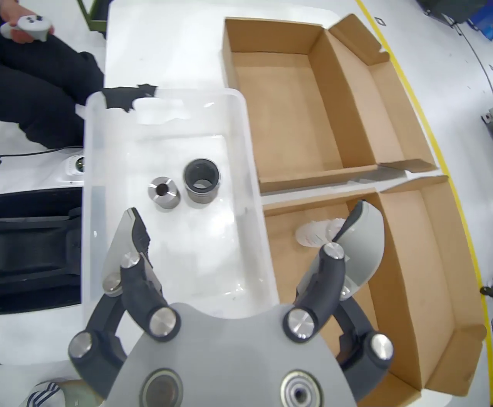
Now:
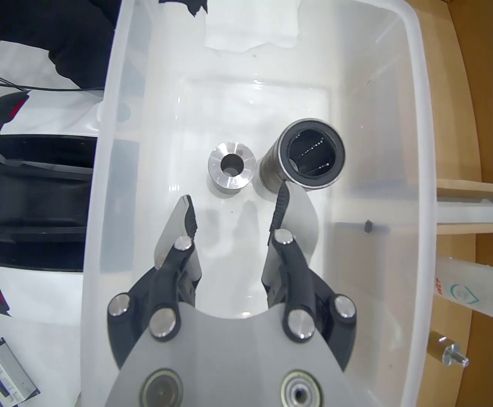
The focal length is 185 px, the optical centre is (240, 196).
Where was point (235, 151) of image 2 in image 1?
[163, 181]
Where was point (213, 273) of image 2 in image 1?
[166, 262]
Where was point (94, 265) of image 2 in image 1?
[87, 246]
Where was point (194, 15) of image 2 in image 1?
[127, 112]
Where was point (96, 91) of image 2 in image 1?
[62, 150]
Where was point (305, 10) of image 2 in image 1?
[188, 102]
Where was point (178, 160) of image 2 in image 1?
[132, 193]
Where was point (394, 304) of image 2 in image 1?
[258, 246]
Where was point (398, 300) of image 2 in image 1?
[258, 243]
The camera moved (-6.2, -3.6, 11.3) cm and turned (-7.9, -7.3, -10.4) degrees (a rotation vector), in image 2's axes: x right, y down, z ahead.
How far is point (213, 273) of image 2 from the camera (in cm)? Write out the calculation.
Match in image 1: (166, 262)
Lens distortion: small
Corrected for the turn = (166, 262) rotated by (7.9, 7.3, 10.4) degrees = (186, 221)
Shift in y = 221 - 273 = -52 px
Pixels from centre = 221 - 196 = 25 px
Depth = (focal length × move down - pixels from centre × move ahead) / shift = (185 × (-3.6) - 25 × 11.3) / (-52) = (-666 - 282.5) / (-52) = -948.5 / (-52) = 18.2 cm
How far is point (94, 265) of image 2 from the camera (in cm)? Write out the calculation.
Match in image 1: (87, 246)
Lens distortion: too large to triangulate
Depth by eye ≈ 8.8 cm
